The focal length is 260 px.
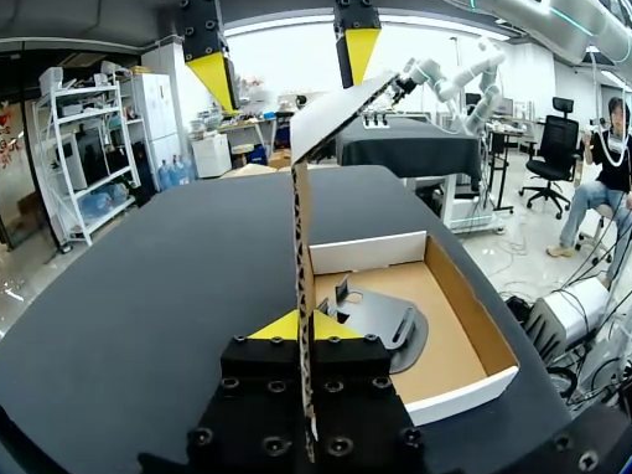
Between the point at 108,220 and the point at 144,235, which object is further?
the point at 108,220

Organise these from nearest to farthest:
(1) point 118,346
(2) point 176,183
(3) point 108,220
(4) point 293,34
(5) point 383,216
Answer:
(1) point 118,346 → (5) point 383,216 → (3) point 108,220 → (2) point 176,183 → (4) point 293,34

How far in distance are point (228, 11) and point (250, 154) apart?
2.776 meters

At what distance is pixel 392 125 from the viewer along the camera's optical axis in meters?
1.558

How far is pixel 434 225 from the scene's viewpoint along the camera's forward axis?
0.377 meters

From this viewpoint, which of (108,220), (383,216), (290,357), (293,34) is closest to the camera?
(290,357)

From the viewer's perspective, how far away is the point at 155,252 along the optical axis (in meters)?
0.374

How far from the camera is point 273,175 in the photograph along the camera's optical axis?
69.4 cm

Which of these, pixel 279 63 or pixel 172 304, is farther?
pixel 279 63

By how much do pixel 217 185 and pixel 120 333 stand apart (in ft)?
1.726

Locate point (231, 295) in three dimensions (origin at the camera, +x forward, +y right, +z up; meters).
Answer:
(0.279, -0.095, -0.067)

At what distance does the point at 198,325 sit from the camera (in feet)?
0.778

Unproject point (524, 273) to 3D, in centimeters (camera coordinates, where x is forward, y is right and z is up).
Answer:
(128.0, 134.4, -26.3)

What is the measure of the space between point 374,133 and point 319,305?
4.124 ft

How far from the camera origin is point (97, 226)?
2238mm

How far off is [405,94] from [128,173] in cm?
358.2

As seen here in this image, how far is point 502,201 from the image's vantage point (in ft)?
7.211

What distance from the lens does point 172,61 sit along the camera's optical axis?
3374 millimetres

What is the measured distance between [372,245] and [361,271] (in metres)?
0.034

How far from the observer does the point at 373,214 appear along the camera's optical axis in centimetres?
42.8

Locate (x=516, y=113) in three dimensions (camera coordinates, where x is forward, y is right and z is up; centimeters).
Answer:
(422.1, 468.2, 271.4)

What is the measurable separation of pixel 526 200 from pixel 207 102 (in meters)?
5.462
